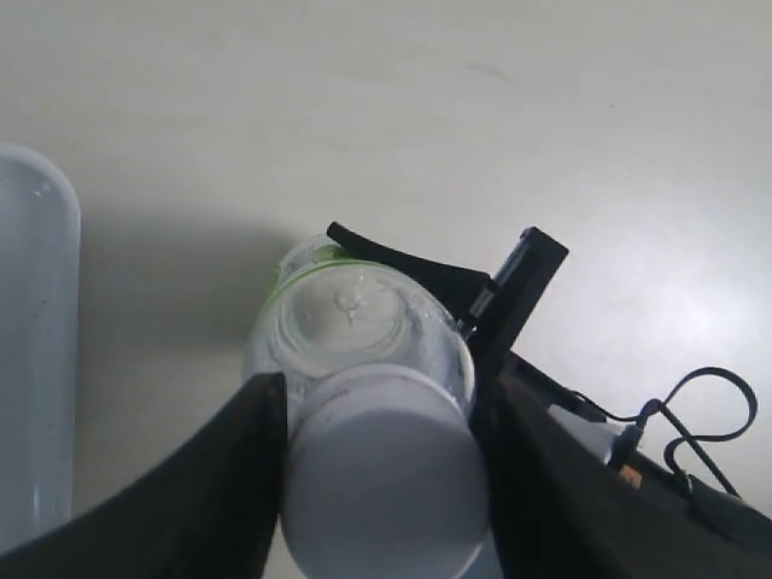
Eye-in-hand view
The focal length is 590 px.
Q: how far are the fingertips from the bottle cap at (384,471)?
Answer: Around 2.6cm, I'd say.
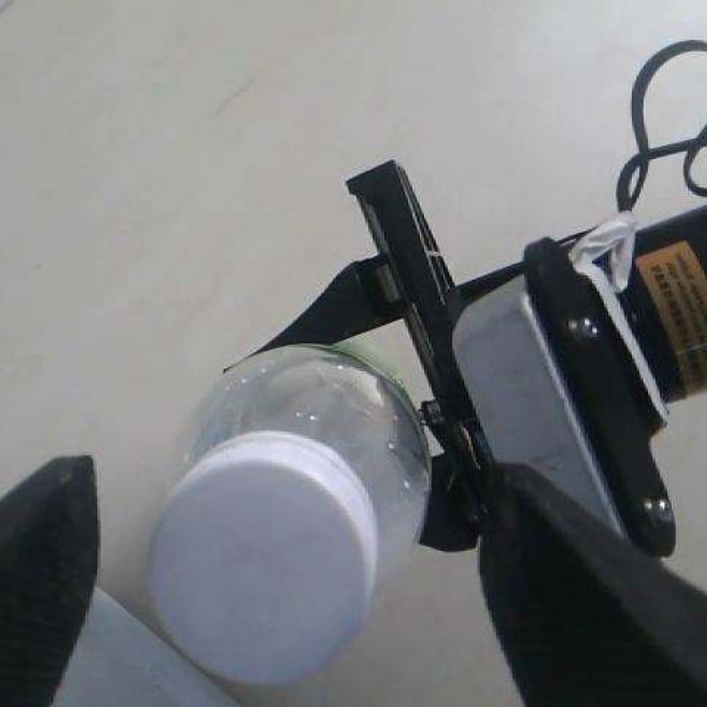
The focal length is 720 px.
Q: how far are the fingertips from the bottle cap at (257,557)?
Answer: Around 1.0cm, I'd say.
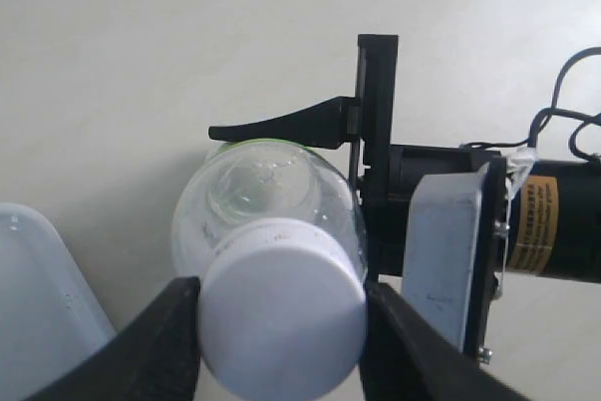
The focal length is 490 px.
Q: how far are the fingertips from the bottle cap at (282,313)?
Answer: Around 1.9cm, I'd say.
